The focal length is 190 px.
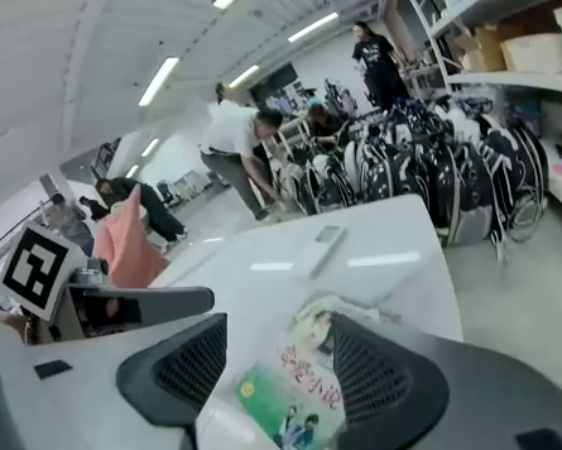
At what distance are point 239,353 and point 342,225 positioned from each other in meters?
0.342

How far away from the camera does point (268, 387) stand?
202mm

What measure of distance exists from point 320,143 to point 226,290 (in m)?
2.160

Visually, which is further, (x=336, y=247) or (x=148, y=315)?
(x=336, y=247)

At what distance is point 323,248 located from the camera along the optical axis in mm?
385

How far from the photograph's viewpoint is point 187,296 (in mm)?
145

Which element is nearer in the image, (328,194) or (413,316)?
(413,316)

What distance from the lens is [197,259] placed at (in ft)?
2.302

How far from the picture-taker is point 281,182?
1556 mm

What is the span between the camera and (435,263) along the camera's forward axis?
24.2cm

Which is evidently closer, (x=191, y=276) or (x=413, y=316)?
(x=413, y=316)

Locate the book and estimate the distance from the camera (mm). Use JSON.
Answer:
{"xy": [292, 393], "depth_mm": 183}

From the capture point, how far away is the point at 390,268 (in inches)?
10.99

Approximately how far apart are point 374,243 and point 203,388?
0.352m

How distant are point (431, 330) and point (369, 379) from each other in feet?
0.630

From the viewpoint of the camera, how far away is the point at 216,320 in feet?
0.275

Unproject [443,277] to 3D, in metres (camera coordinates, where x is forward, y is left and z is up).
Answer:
(0.217, -0.228, -0.073)

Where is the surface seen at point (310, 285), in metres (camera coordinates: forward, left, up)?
(0.338, -0.053, -0.109)
